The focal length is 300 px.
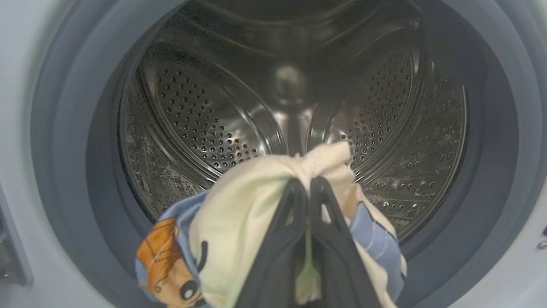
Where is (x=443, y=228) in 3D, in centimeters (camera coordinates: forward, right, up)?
(26.0, 15.5, -6.9)

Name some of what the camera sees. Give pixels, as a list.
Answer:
- soft cream-and-blue printed garment (242,205)

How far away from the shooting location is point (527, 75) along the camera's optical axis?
0.480ft

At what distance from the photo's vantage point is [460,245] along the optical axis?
23.7 centimetres

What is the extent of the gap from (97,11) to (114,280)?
6.58 inches

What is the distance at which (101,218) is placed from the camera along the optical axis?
0.655ft

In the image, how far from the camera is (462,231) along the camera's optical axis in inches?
9.36

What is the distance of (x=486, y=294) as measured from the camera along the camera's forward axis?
237mm

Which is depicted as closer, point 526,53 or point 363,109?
point 526,53

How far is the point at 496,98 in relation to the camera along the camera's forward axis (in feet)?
0.58

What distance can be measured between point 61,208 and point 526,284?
344mm

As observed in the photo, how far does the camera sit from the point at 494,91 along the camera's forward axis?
17.4 centimetres

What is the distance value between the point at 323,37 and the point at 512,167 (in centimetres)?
29.4

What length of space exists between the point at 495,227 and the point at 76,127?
0.28 metres

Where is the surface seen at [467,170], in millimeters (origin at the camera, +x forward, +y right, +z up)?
(237, 165, -15)

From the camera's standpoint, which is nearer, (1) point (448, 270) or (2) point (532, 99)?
(2) point (532, 99)

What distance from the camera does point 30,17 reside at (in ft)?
0.41

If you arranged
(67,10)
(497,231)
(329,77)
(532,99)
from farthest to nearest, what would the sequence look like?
(329,77) → (497,231) → (532,99) → (67,10)
